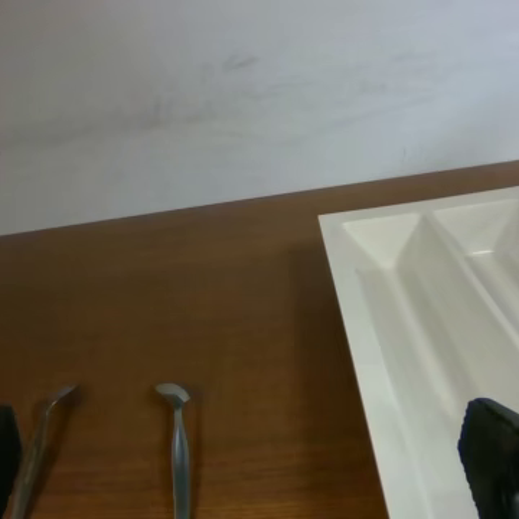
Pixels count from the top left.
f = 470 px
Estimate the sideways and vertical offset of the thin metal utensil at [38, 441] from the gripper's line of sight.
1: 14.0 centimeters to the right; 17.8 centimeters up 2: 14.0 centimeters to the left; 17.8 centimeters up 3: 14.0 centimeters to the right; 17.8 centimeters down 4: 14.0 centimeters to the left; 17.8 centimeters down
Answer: 4: 14.0 centimeters to the left; 17.8 centimeters down
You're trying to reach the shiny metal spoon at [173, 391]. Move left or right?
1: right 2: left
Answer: 2: left
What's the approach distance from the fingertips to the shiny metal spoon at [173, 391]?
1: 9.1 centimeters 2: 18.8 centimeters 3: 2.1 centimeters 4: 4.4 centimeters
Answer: 2: 18.8 centimeters
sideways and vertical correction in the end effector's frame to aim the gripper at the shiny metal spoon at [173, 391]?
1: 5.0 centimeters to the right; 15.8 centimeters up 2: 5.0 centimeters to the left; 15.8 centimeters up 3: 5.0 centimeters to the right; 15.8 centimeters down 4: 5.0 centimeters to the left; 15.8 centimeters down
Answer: 4: 5.0 centimeters to the left; 15.8 centimeters down
